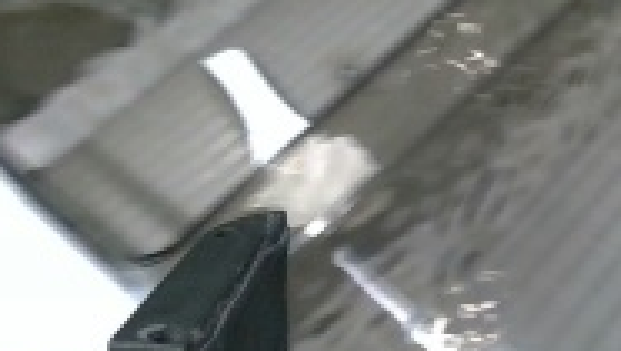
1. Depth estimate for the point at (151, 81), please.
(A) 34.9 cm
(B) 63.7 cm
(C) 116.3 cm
A
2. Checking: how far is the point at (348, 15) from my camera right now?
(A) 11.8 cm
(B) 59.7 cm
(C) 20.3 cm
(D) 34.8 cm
D
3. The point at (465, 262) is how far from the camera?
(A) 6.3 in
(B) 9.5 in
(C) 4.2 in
B
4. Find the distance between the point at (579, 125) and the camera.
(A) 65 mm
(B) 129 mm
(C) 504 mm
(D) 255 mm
D
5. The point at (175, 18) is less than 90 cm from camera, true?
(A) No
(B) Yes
B
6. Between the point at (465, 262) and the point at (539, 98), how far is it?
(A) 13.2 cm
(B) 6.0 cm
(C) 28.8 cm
B
